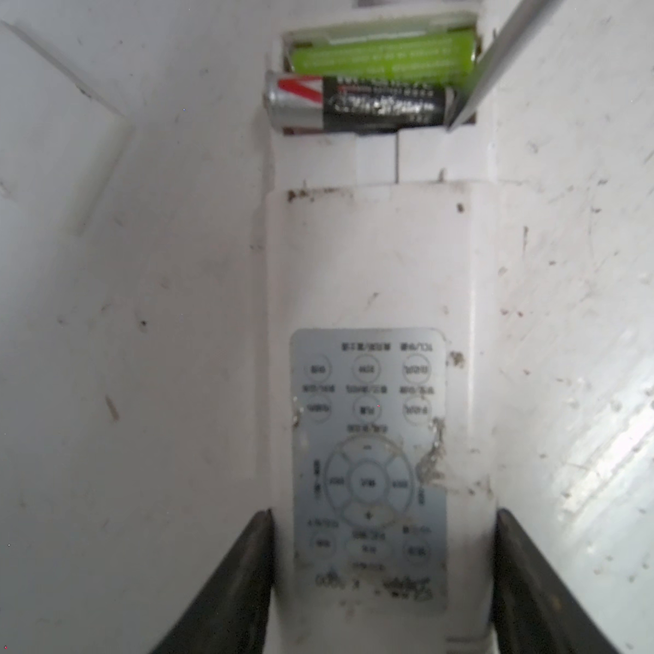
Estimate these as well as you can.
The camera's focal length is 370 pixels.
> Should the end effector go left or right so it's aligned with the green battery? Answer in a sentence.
I'm going with right.
